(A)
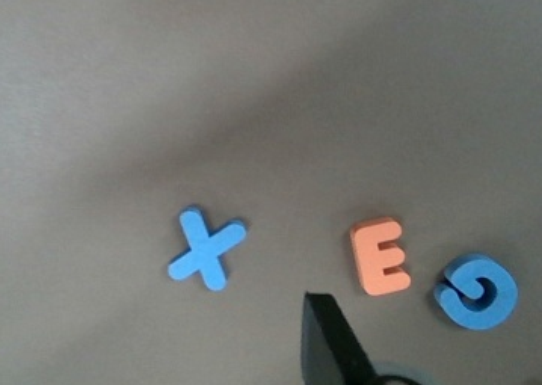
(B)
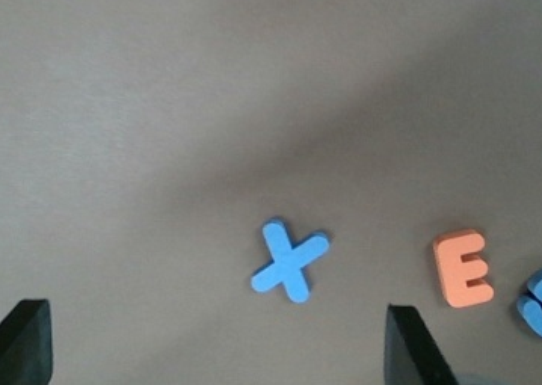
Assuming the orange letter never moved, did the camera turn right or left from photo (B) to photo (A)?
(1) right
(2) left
(1)
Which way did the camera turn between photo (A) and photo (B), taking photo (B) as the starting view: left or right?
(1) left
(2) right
(2)
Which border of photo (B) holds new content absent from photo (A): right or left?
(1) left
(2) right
(1)
